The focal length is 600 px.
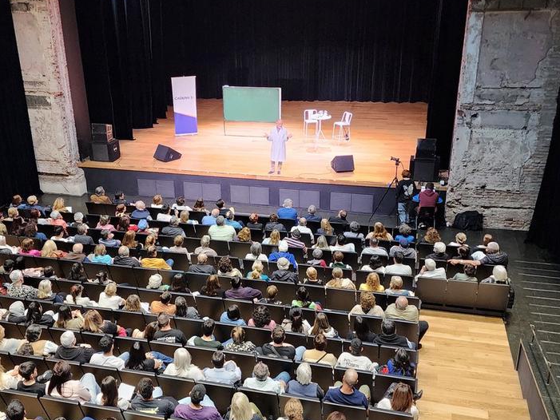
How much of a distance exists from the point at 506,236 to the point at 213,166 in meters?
6.68

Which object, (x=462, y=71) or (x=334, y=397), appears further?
(x=462, y=71)

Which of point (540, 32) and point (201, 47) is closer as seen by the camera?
point (540, 32)

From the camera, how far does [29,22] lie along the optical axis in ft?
43.8

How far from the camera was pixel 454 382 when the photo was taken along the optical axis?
7446 millimetres

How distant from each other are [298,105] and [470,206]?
9533 millimetres

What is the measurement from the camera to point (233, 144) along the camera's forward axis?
631 inches

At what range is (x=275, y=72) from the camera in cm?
2136

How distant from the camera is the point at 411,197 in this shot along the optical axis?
12327 mm

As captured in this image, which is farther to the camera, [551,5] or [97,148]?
[97,148]

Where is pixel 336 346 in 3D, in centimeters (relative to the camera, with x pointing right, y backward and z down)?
(66, -692, 159)

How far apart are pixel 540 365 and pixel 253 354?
4187mm

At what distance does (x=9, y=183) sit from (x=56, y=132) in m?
1.65

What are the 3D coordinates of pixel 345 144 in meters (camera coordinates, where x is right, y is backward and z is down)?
(1.73, -16.03, -1.72)

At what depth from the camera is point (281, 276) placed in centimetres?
849

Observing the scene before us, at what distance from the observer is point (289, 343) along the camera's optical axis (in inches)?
274

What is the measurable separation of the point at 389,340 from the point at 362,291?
1.09 meters

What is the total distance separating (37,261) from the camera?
29.7ft

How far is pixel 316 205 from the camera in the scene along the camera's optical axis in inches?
538

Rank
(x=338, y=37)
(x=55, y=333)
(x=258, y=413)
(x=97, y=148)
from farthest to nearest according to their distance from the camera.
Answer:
(x=338, y=37) > (x=97, y=148) > (x=55, y=333) > (x=258, y=413)

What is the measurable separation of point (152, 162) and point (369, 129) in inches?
256

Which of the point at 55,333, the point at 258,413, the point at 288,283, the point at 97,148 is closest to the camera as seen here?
the point at 258,413

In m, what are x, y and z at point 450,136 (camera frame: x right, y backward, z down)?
(3.89, -13.97, -1.69)
